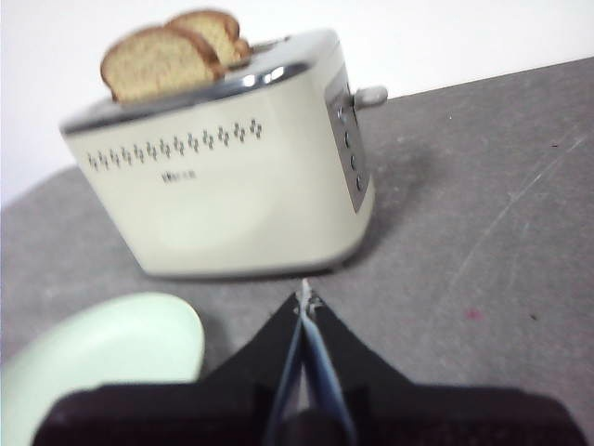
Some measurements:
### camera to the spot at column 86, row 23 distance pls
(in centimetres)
approx. 79.6 centimetres

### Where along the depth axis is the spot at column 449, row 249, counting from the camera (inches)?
approx. 14.1 inches

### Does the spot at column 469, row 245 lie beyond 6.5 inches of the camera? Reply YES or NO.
YES

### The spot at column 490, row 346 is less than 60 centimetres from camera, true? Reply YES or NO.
YES

